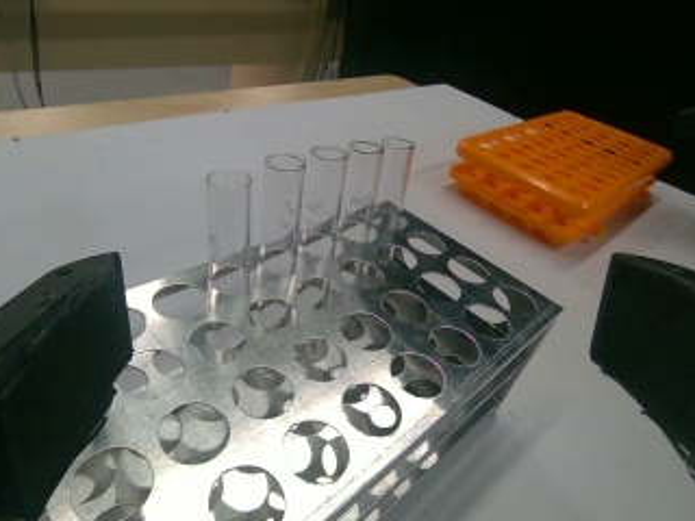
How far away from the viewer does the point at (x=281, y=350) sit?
15.6 cm
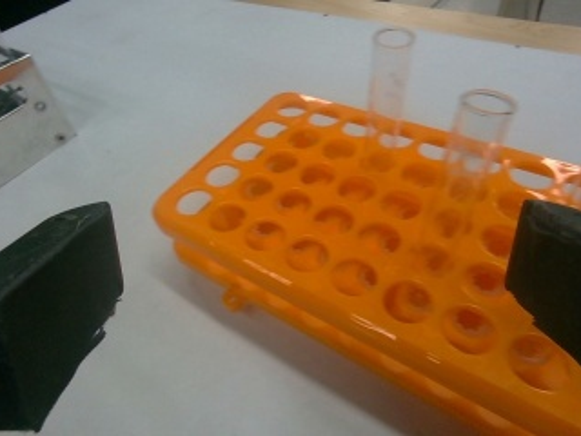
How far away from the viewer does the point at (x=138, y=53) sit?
43.5 cm
